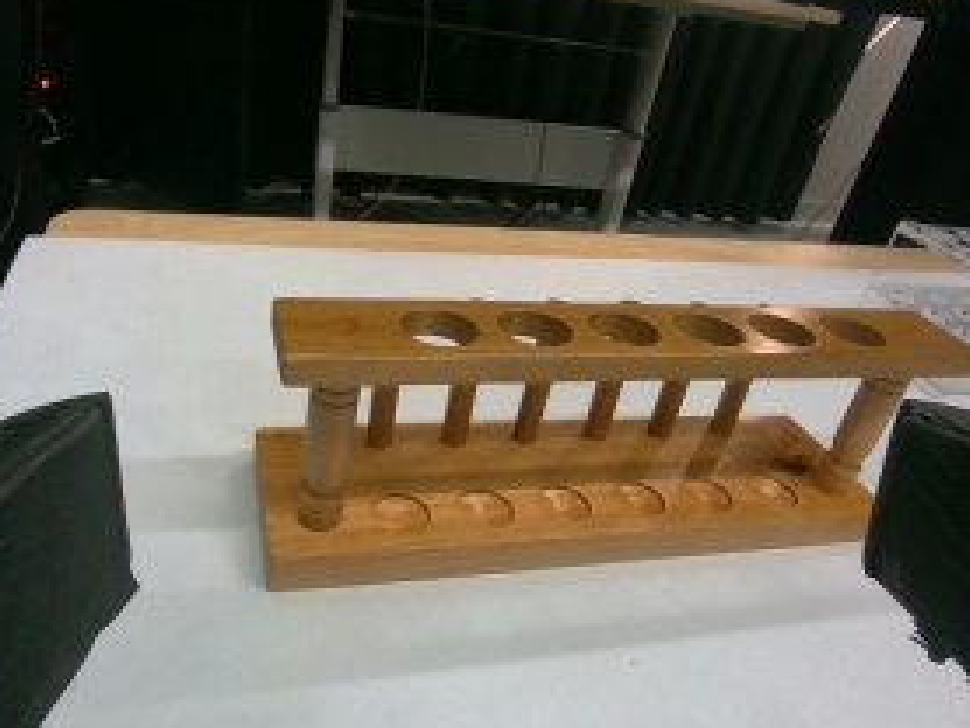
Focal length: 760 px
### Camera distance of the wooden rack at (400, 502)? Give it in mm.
260mm.

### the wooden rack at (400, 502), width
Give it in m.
0.089m.

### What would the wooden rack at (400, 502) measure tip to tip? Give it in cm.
23.1cm.

